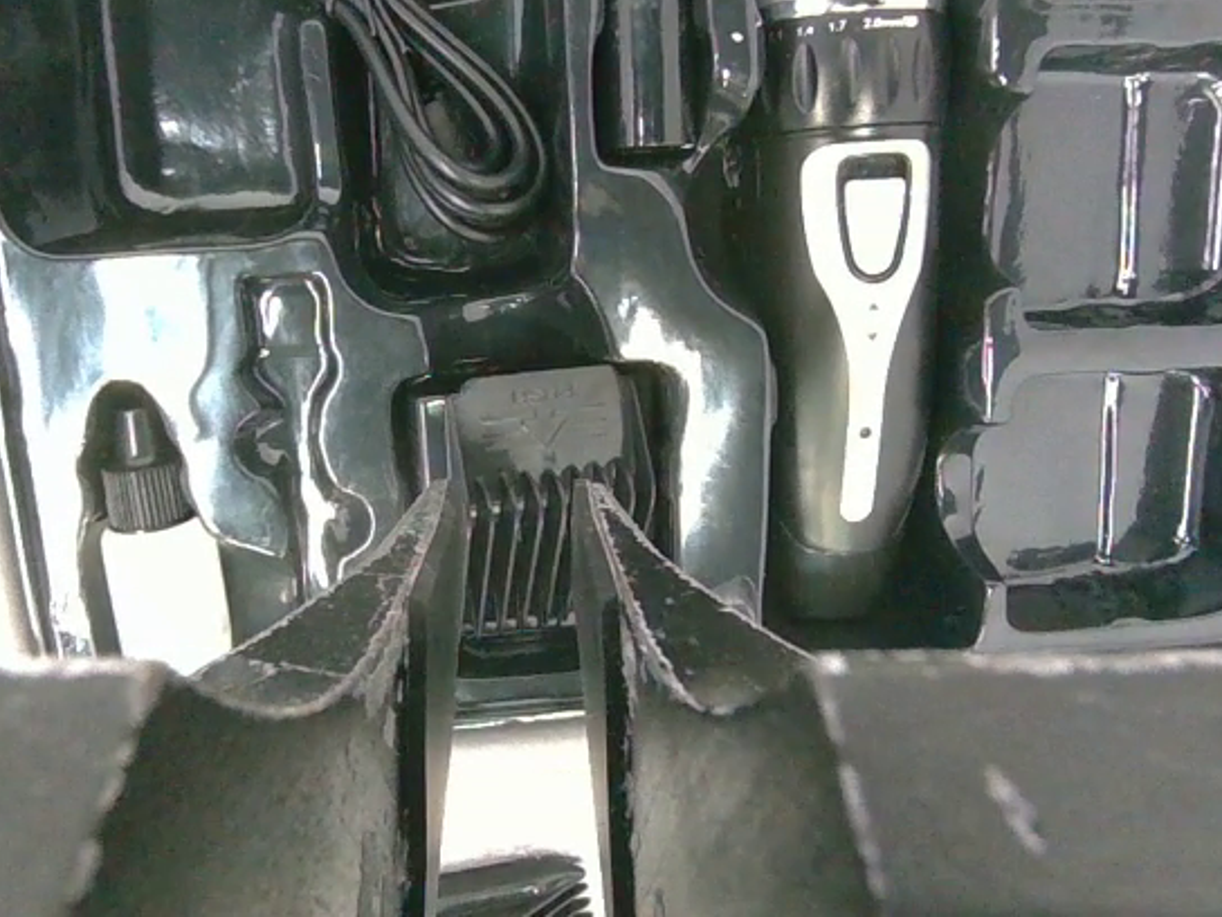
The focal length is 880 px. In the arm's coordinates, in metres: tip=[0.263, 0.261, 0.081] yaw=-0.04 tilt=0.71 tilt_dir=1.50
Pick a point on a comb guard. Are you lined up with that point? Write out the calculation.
Comb guard: pixel (531, 434)
Where the gripper would land if lowered vertically: (516, 471)
Gap right in the image ≈ 0.004 m
Gap up in the image ≈ 0.007 m
Image right, in the arm's axes = (cos(yaw), sin(yaw)) = (cos(-0.04), sin(-0.04)) = (0.999, -0.040)
Image up, in the arm's axes = (-sin(yaw), cos(yaw)) = (0.040, 0.999)
Move = gap right × image right + gap up × image up = 0.004 × (0.999, -0.040) + 0.007 × (0.040, 0.999) = (0.004, 0.007) m
Goal = tip + move = (0.263, 0.261) + (0.004, 0.007) = (0.267, 0.268) m
Length of the move = √(0.004² + 0.007²) = 0.008 m
Lined up (within 0.02 m)? 0.008 < 0.02, so yes
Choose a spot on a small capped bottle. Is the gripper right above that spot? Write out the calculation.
Small capped bottle: pixel (135, 468)
Where the gripper would land if lowered vertically: (516, 471)
Gap right in the image ≈ -0.070 m
Gap up in the image ≈ 0.003 m
Image right, in the arm's axes = (cos(yaw), sin(yaw)) = (cos(-0.04), sin(-0.04)) = (0.999, -0.040)
Image up, in the arm's axes = (-sin(yaw), cos(yaw)) = (0.040, 0.999)
Move = gap right × image right + gap up × image up = -0.070 × (0.999, -0.040) + 0.003 × (0.040, 0.999) = (-0.070, 0.006) m
Goal = tip + move = (0.263, 0.261) + (-0.070, 0.006) = (0.193, 0.267) m
Length of the move = √((-0.070)² + 0.006²) = 0.070 m
Lined up (within 0.02 m)? 0.070 ≥ 0.02, so no
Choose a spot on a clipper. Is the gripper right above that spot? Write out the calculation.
Clipper: pixel (861, 288)
Where the gripper would land if lowered vertically: (516, 471)
Gap right in the image ≈ 0.066 m
Gap up in the image ≈ 0.035 m
Image right, in the arm's axes = (cos(yaw), sin(yaw)) = (cos(-0.04), sin(-0.04)) = (0.999, -0.040)
Image up, in the arm's axes = (-sin(yaw), cos(yaw)) = (0.040, 0.999)
Move = gap right × image right + gap up × image up = 0.066 × (0.999, -0.040) + 0.035 × (0.040, 0.999) = (0.067, 0.032) m
Goal = tip + move = (0.263, 0.261) + (0.067, 0.032) = (0.330, 0.293) m
Length of the move = √(0.067² + 0.032²) = 0.074 m
Lined up (within 0.02 m)? 0.074 ≥ 0.02, so no
